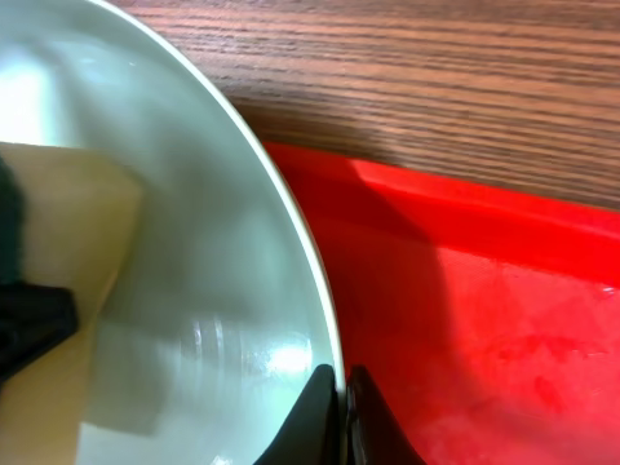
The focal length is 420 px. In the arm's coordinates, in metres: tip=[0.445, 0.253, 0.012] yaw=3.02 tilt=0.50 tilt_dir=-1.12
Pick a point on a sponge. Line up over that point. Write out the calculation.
Sponge: pixel (48, 246)
Going straight down, the gripper lands at: (359, 360)
Offset right in the picture ~ -0.074 m
Offset up in the picture ~ 0.030 m
Picture right, in the arm's axes = (cos(yaw), sin(yaw)) = (cos(3.02), sin(3.02)) = (-0.993, 0.121)
Picture up, in the arm's axes = (-sin(yaw), cos(yaw)) = (-0.121, -0.993)
Move = offset right * picture right + offset up * picture up = -0.074 * (-0.993, 0.121) + 0.030 * (-0.121, -0.993) = (0.070, -0.039) m
New position = tip + move = (0.445, 0.253) + (0.070, -0.039) = (0.515, 0.214) m
Length of the move = sqrt(0.070**2 + (-0.039)**2) = 0.080 m
Lined up before moving (within 0.02 m)? 0.080 >= 0.02, so no
